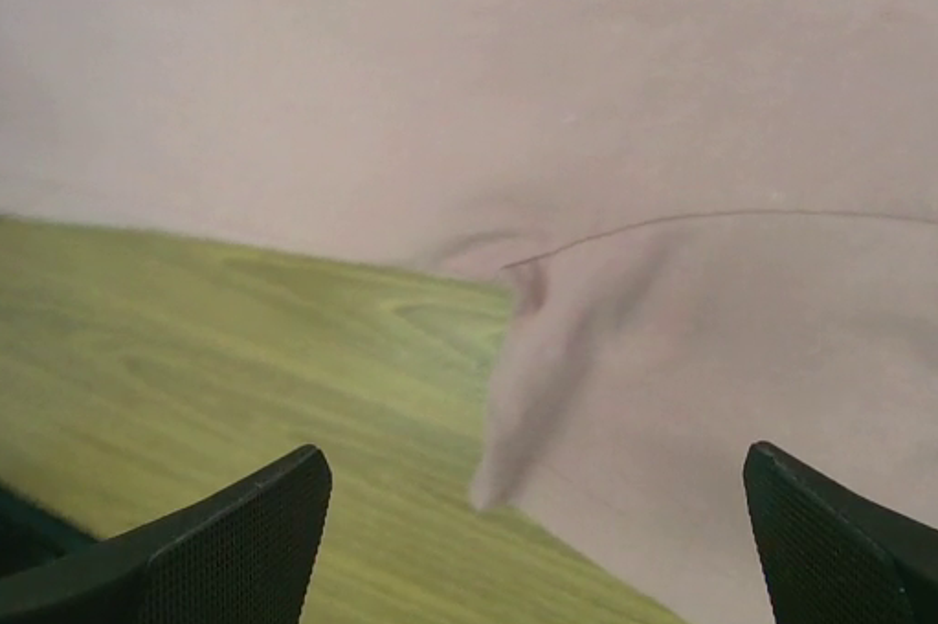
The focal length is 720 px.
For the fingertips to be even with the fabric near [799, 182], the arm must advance 5 inches.
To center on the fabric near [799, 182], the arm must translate right.
